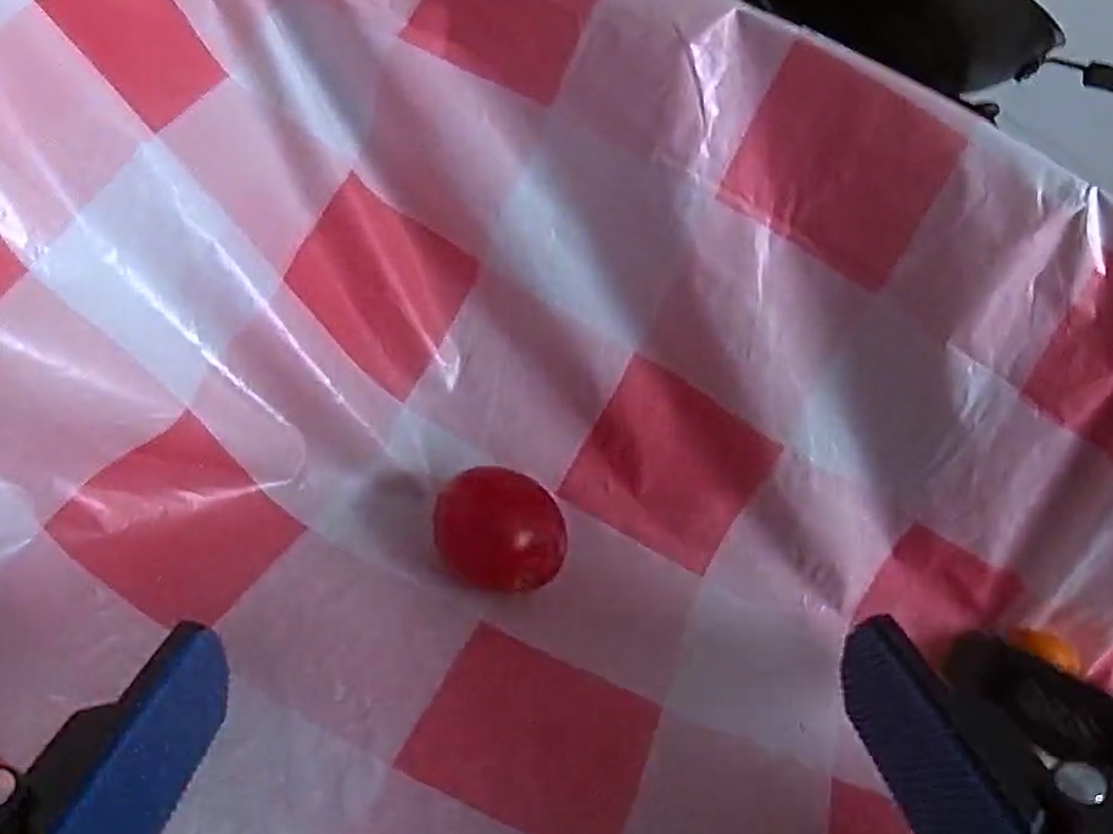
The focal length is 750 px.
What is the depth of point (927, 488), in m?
0.22
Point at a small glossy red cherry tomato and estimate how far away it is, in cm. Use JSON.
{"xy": [501, 527], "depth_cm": 20.0}
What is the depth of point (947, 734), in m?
0.07
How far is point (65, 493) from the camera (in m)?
0.17
